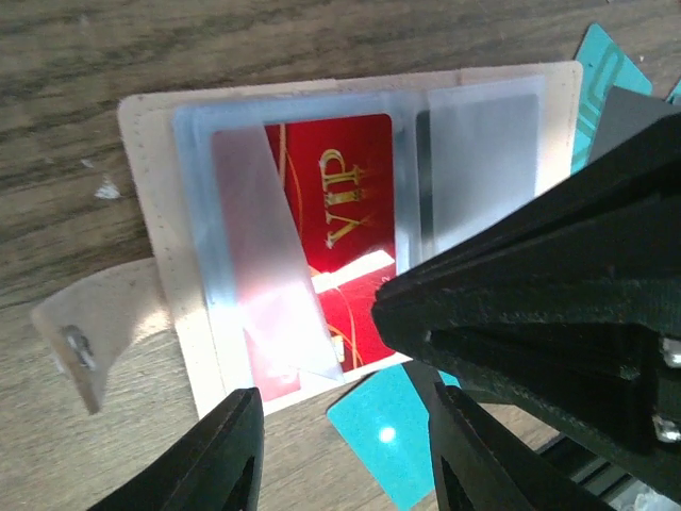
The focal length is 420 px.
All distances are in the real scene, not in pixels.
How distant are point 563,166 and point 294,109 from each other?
0.404ft

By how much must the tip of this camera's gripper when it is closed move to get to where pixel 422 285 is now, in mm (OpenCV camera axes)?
(18, -28, 4)

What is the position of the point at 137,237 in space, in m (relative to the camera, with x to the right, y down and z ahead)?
(-0.056, -0.006, 0.112)

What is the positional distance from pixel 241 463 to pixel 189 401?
6.5 cm

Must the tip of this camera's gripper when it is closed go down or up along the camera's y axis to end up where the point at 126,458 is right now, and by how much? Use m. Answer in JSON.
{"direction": "down", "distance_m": 0.028}

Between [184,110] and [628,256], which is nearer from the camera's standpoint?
[628,256]

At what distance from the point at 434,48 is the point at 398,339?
0.307ft

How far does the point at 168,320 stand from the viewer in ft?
0.40

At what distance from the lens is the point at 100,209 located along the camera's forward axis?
10.6 centimetres

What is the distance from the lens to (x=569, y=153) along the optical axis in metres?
0.17

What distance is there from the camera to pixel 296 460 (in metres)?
0.16

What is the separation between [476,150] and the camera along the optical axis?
151mm

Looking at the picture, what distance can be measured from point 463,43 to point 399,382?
0.422 ft

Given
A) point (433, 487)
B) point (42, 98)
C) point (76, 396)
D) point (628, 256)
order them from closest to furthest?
point (628, 256) < point (42, 98) < point (76, 396) < point (433, 487)

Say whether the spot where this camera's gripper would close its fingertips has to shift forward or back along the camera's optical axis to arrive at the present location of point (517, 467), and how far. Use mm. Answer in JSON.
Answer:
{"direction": "back", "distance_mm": 38}

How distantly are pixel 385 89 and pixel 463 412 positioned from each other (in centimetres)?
9.8

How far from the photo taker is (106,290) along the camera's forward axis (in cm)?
11.0

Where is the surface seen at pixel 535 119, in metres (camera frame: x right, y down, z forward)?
(0.074, -0.054, 0.161)

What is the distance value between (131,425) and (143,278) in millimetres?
48

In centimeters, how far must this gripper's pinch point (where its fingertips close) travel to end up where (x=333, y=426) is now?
7.5

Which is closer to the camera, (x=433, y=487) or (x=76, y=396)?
(x=76, y=396)

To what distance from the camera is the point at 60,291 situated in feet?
0.35

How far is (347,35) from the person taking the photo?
0.12m

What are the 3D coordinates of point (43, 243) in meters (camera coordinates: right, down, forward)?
(-0.075, -0.004, 0.102)

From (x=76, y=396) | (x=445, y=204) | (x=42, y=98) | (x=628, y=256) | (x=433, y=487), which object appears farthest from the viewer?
(x=433, y=487)

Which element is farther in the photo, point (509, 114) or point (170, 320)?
point (509, 114)

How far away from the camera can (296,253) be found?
12.6 centimetres
